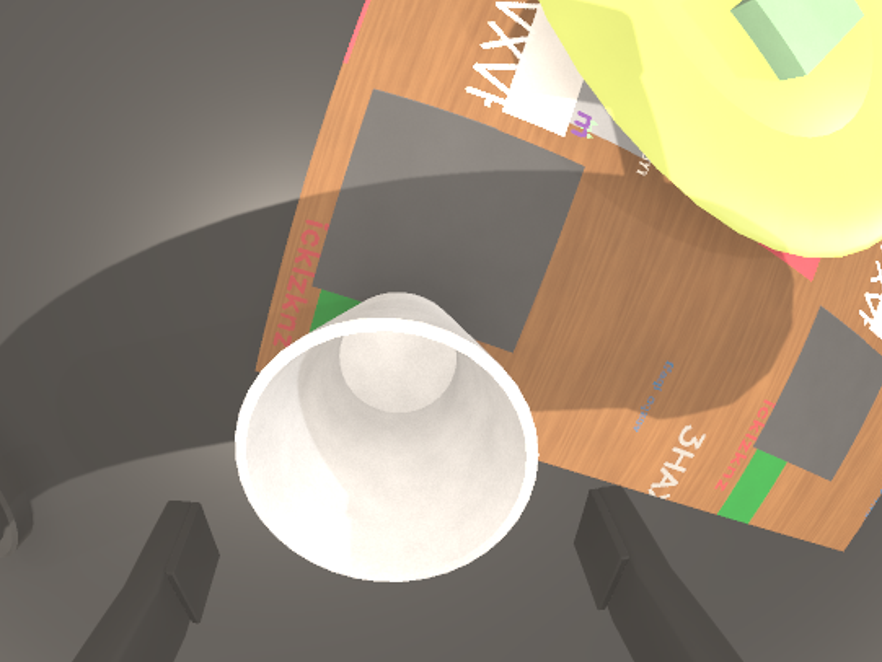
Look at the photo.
**Question:** What is the separation between the fingertips and the block near 788,26?
**Answer:** 9.6 inches

**Question:** Tell me the distance from the camera to the cup near 387,444.
**Answer:** 7.4 inches

**Question:** How far left/right, up/down and in/out from the fingertips is the plate near 734,103?
**Answer:** 5.6 inches right, 4.9 inches up, 3.8 inches forward

**Question:** So is the point at 799,79 left of the fingers, or right of them?
**Answer:** right

**Question:** How far is the point at 62,522 from the end effector fingertips?
**Answer:** 9.8 inches

